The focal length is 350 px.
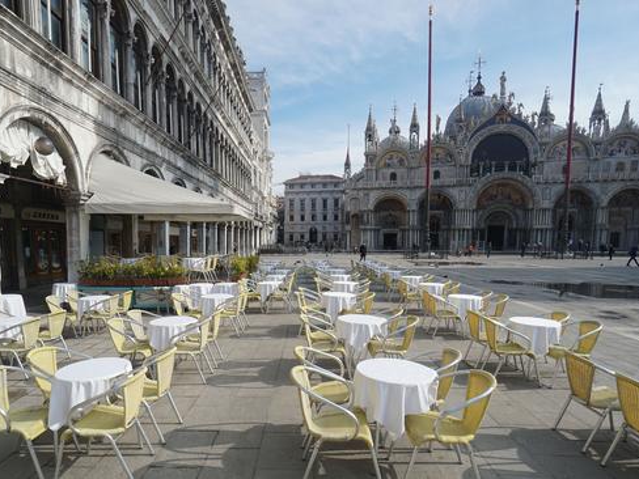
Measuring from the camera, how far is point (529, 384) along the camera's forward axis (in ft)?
17.4

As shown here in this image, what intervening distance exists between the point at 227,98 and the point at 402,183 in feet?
108

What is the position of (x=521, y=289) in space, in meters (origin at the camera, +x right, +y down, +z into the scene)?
(7.75, 1.96, 14.27)

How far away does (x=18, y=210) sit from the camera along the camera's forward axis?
37.3 ft

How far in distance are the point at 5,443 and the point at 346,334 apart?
409 centimetres

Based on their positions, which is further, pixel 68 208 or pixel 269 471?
pixel 68 208

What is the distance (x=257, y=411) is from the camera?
409 cm

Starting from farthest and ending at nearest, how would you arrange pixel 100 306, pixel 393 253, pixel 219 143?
pixel 393 253
pixel 219 143
pixel 100 306

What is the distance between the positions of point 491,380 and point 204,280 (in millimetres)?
8872

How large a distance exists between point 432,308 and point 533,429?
3.53m

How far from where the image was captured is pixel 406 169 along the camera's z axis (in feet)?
182

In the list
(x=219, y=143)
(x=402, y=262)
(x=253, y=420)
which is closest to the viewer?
(x=253, y=420)

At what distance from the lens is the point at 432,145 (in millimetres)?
53873

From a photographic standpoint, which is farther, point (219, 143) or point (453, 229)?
point (453, 229)

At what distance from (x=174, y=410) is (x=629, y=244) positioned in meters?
63.5

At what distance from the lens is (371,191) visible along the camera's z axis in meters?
54.5

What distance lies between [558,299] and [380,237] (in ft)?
142

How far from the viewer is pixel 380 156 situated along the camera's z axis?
185 ft

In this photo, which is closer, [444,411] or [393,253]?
[444,411]

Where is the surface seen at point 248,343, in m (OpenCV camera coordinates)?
(-1.42, 2.03, 6.64)

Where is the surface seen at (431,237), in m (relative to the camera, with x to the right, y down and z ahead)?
(16.87, -0.30, 55.25)

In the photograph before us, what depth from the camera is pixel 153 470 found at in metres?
3.01

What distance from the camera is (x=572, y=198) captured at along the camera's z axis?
51.9 m
